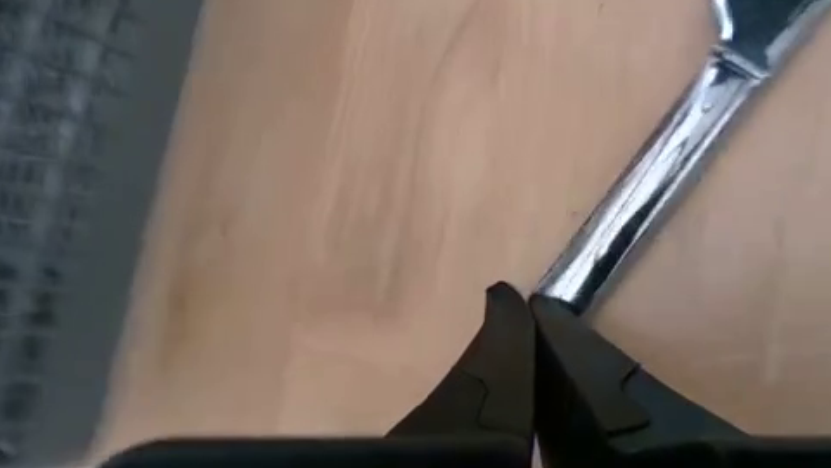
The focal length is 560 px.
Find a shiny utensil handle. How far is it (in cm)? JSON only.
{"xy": [650, 186], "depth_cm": 9.9}
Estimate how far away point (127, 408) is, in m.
0.15
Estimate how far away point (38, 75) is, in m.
0.15
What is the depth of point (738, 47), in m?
0.10
